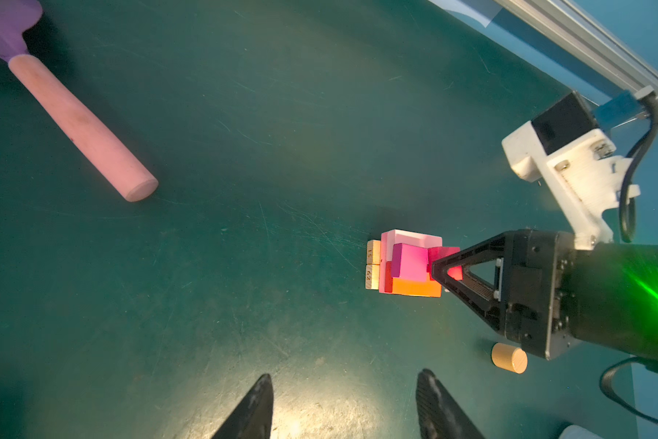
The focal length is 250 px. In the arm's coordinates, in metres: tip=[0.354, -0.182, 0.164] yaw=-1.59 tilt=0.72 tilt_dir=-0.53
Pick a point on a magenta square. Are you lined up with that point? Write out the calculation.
Magenta square: pixel (411, 262)
Going straight down, the gripper lands at: (279, 319)
Error right in the picture ≈ 0.109 m
Error up in the picture ≈ 0.048 m
Picture right, in the arm's axes = (cos(yaw), sin(yaw)) = (cos(-1.59), sin(-1.59)) = (-0.019, -1.000)
Picture up, in the arm's axes = (-sin(yaw), cos(yaw)) = (1.000, -0.019)
Move = error right × picture right + error up × picture up = 0.109 × (-0.019, -1.000) + 0.048 × (1.000, -0.019) = (0.046, -0.110) m
Goal = tip + move = (0.354, -0.182) + (0.046, -0.110) = (0.400, -0.292) m
Length of the move = √(0.046² + (-0.110)²) = 0.119 m
Lined up (within 0.02 m)? 0.119 ≥ 0.02, so no
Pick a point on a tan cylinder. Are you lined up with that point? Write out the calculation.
Tan cylinder: pixel (509, 357)
Going straight down, the gripper lands at: (279, 319)
Error right in the picture ≈ 0.284 m
Error up in the picture ≈ -0.060 m
Picture right, in the arm's axes = (cos(yaw), sin(yaw)) = (cos(-1.59), sin(-1.59)) = (-0.019, -1.000)
Picture up, in the arm's axes = (-sin(yaw), cos(yaw)) = (1.000, -0.019)
Move = error right × picture right + error up × picture up = 0.284 × (-0.019, -1.000) + (-0.060) × (1.000, -0.019) = (-0.065, -0.283) m
Goal = tip + move = (0.354, -0.182) + (-0.065, -0.283) = (0.289, -0.465) m
Length of the move = √((-0.065)² + (-0.283)²) = 0.290 m
Lined up (within 0.02 m)? 0.290 ≥ 0.02, so no
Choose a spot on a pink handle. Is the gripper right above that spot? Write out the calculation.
Pink handle: pixel (81, 125)
Going straight down, the gripper lands at: (279, 319)
Error right in the picture ≈ -0.141 m
Error up in the picture ≈ 0.134 m
Picture right, in the arm's axes = (cos(yaw), sin(yaw)) = (cos(-1.59), sin(-1.59)) = (-0.019, -1.000)
Picture up, in the arm's axes = (-sin(yaw), cos(yaw)) = (1.000, -0.019)
Move = error right × picture right + error up × picture up = -0.141 × (-0.019, -1.000) + 0.134 × (1.000, -0.019) = (0.137, 0.138) m
Goal = tip + move = (0.354, -0.182) + (0.137, 0.138) = (0.491, -0.044) m
Length of the move = √(0.137² + 0.138²) = 0.194 m
Lined up (within 0.02 m)? 0.194 ≥ 0.02, so no
